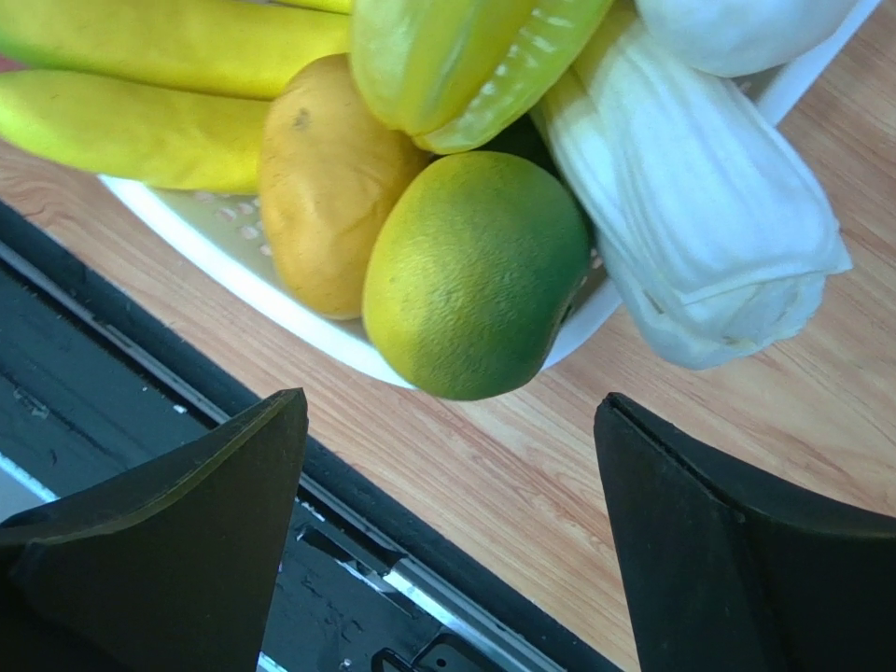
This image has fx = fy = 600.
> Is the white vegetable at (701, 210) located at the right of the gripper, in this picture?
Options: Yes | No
Yes
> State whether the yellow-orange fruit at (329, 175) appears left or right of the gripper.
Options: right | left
left
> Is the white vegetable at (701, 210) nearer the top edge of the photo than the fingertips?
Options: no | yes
yes
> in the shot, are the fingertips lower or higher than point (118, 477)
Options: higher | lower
higher
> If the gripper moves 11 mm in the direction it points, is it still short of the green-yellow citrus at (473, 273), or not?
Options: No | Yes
Yes
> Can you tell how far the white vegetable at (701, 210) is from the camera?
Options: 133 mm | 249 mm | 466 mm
133 mm
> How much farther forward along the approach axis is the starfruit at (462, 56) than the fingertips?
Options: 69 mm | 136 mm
69 mm
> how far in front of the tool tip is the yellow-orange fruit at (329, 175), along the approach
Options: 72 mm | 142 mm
72 mm
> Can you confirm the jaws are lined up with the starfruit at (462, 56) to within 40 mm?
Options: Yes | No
No
